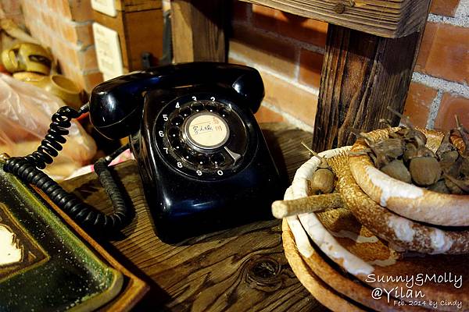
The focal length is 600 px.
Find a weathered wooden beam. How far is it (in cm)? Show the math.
Pixel: (361, 84)
Edge pixels: (317, 150), (414, 33)
Span in pixels = √((414 - 317)² + (150 - 33)²) = 152 px
Real span ≈ 19.1 cm
Distance from the camera = focal length · real span / span in pixels = 600 · 19.1 / 152 = 75.4 cm
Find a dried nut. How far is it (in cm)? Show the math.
Pixel: (424, 171)
Edge pixels: (409, 164), (440, 176)
Span in pixels = √((440 - 409)² + (176 - 164)²) = 33 px
Real span ≈ 3.1 cm
Distance from the camera = focal length · real span / span in pixels = 600 · 3.1 / 33 = 56.4 cm
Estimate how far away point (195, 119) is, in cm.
78.3
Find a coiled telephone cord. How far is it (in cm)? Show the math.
Pixel: (61, 194)
Edge pixels: (41, 143), (120, 228)
Span in pixels = √((120 - 41)² + (228 - 143)²) = 116 px
Real span ≈ 14.4 cm
Distance from the camera = focal length · real span / span in pixels = 600 · 14.4 / 116 = 74.5 cm
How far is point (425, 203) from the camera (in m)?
0.549
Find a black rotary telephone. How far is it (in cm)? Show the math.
Pixel: (175, 149)
Edge pixels: (6, 163), (266, 147)
Span in pixels = √((266 - 6)² + (163 - 147)²) = 260 px
Real span ≈ 33.2 cm
Distance from the camera = focal length · real span / span in pixels = 600 · 33.2 / 260 = 76.6 cm
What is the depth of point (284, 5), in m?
0.762
